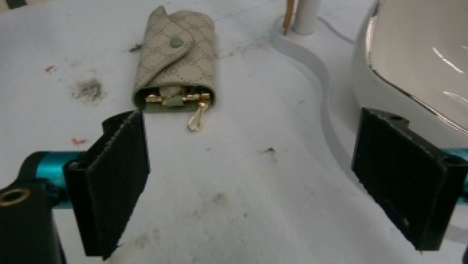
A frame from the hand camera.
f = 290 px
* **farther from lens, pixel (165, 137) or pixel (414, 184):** Pixel (165, 137)
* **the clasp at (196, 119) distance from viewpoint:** 0.222 m
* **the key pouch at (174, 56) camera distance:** 0.220 m
